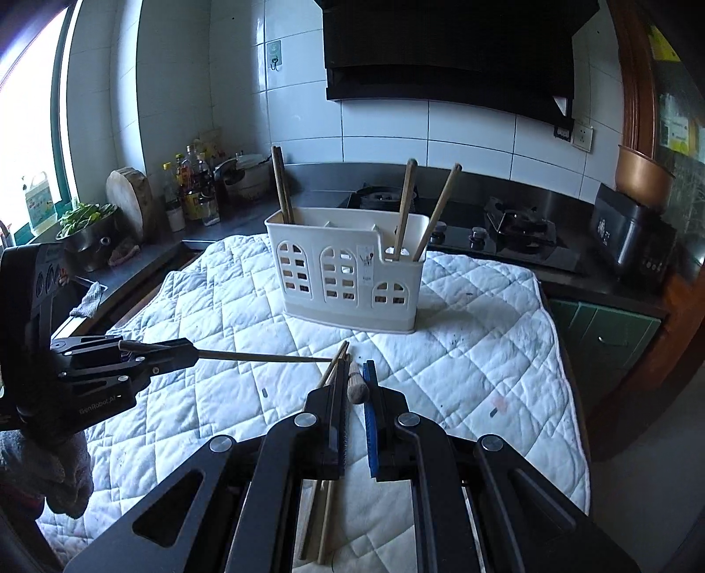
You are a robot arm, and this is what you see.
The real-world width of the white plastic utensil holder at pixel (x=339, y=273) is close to 183 mm.
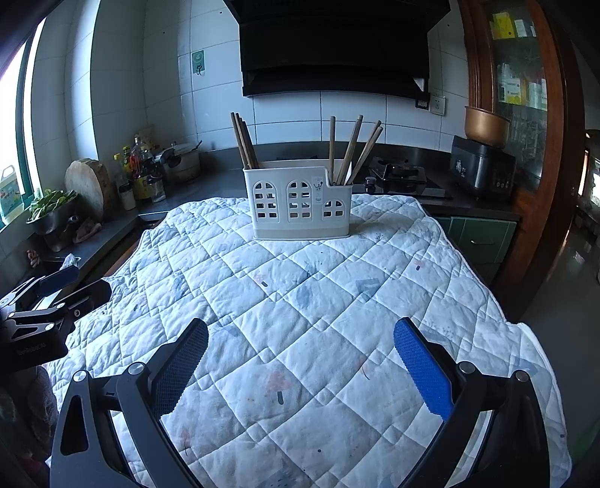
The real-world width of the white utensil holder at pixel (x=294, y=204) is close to 186 mm.
